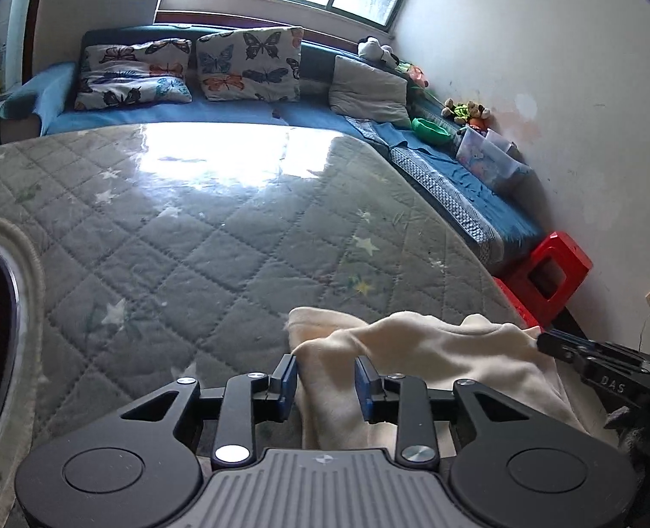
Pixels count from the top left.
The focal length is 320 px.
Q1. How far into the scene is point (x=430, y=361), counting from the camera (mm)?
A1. about 194 millimeters

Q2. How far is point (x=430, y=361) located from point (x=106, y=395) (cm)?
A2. about 20.4 centimeters

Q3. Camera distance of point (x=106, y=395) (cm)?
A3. about 14.1 centimeters

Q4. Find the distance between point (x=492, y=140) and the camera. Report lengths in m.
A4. about 1.600 meters

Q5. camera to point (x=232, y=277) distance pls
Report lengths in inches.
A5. about 9.4 inches

